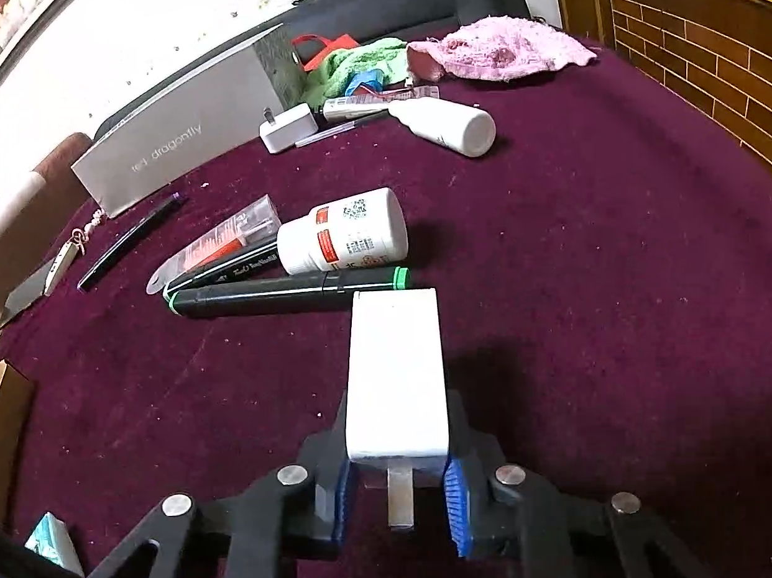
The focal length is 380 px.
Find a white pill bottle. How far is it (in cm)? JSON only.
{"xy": [344, 231], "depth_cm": 15.8}
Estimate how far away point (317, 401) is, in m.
0.14
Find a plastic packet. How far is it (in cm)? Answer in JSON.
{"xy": [217, 242], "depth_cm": 21.7}
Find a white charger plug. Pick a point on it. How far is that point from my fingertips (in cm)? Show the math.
Where the fingertips would meet: pixel (400, 414), depth ≈ 12.9 cm
White charger plug: pixel (395, 376), depth ≈ 9.2 cm
Forward = object depth − fingertip depth = 9.2 − 12.9 = -3.7 cm
Right of the fingertips ≈ -0.2 cm
Down from the fingertips ≈ -2.0 cm
Straight-line distance = √(forward² + right² + down²) = √((-3.7)² + (-0.2)² + (-2.0)²) = 4.2 cm
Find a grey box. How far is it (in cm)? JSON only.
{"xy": [170, 148], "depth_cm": 33.4}
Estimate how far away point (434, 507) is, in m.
0.11
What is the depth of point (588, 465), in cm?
9.9
